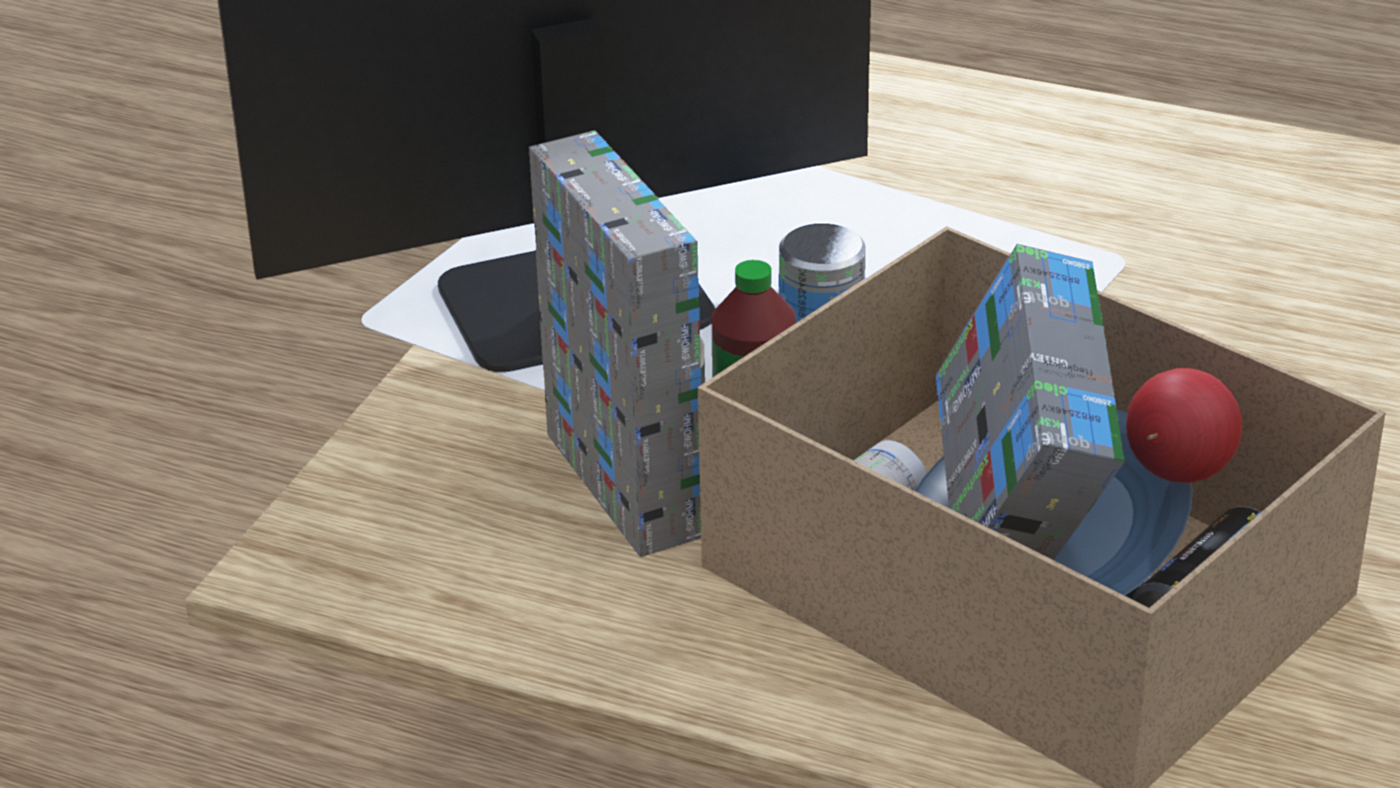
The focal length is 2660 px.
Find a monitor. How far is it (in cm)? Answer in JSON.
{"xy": [497, 82], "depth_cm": 221.8}
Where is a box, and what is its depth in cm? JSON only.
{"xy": [619, 339], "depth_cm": 197.9}
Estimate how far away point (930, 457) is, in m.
2.17
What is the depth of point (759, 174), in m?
2.36
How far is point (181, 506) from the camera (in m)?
3.62
